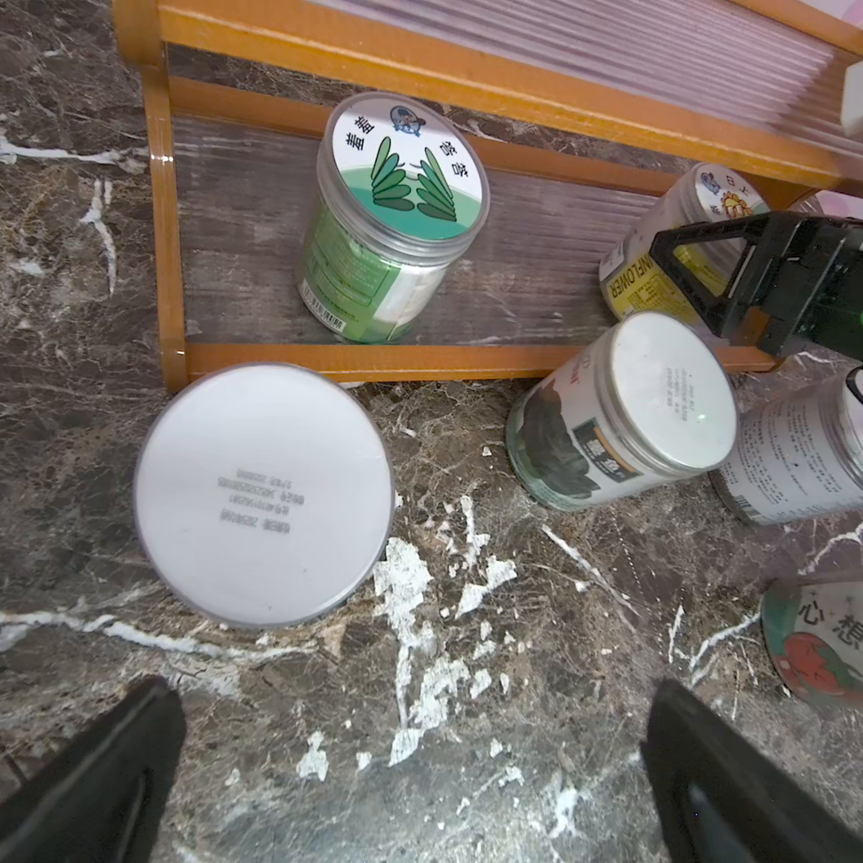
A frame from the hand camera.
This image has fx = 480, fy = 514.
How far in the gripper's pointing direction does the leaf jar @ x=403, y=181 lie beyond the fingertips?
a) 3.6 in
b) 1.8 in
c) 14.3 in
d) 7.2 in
d) 7.2 in
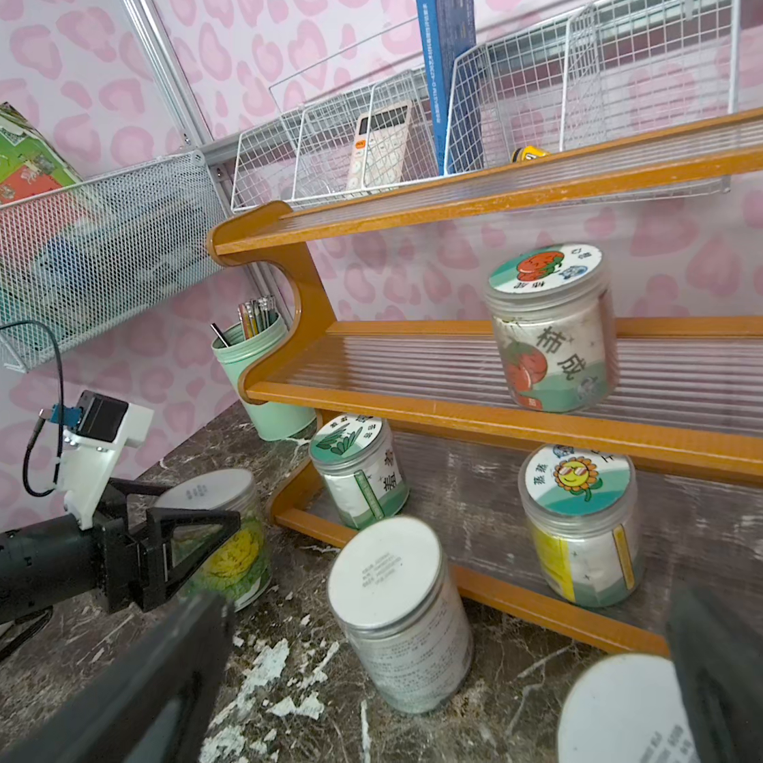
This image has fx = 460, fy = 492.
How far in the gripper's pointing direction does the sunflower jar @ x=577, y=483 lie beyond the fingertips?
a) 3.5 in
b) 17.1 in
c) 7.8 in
c) 7.8 in
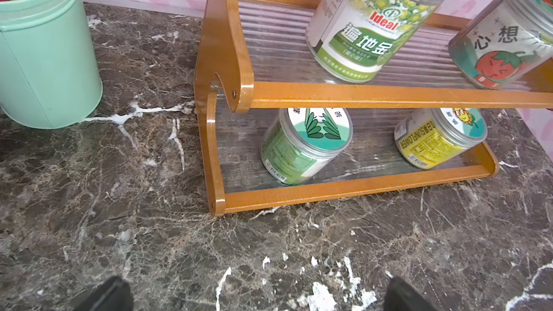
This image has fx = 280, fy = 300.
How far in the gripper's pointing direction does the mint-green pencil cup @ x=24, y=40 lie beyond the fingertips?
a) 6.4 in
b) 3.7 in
a) 6.4 in
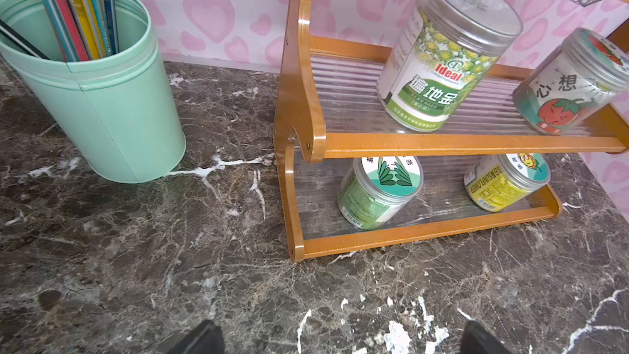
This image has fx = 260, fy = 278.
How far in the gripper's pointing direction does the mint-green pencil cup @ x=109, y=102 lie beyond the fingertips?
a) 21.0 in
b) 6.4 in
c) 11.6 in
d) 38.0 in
b) 6.4 in
